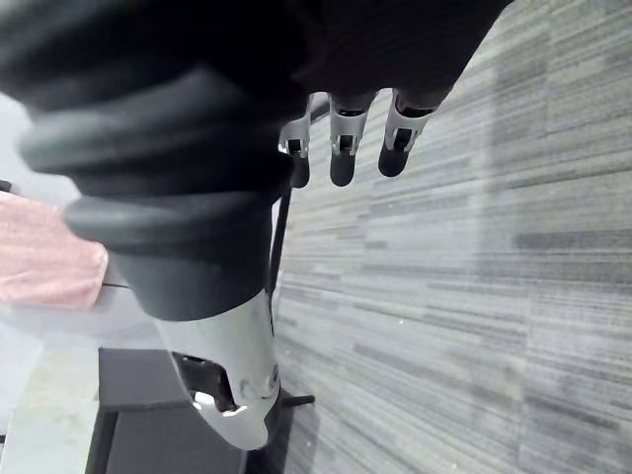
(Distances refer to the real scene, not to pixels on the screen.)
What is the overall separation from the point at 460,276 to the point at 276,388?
2.270 ft

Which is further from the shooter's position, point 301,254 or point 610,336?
point 301,254

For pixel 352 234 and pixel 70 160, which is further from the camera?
pixel 352 234

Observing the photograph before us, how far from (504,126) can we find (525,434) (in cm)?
61.3

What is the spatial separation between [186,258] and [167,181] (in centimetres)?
1.4

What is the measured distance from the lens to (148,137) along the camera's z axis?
4.6cm

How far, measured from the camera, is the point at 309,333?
1.102m

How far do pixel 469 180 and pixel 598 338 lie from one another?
15.33 inches

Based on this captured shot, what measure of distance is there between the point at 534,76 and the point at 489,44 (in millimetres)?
172

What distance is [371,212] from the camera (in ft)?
3.133

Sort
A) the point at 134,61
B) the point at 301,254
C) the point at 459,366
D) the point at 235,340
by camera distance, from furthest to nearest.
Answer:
the point at 301,254 > the point at 459,366 > the point at 235,340 > the point at 134,61

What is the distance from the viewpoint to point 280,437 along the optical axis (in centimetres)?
112.2

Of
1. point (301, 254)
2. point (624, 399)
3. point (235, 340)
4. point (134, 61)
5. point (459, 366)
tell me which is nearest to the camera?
point (134, 61)

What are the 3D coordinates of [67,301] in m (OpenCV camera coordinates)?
(-0.759, 0.169, 0.943)

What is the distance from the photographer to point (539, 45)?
62.0cm

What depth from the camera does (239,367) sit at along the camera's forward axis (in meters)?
0.071

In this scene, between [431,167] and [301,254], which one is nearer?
[431,167]

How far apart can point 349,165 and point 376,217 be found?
2.591 feet

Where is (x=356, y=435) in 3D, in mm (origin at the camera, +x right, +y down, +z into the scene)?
(137, 524, 834)

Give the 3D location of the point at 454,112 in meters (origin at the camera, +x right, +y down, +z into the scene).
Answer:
(0.375, -0.348, 0.765)

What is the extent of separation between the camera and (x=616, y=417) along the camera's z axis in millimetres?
436

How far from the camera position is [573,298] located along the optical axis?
0.509m

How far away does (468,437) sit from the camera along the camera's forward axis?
0.602m
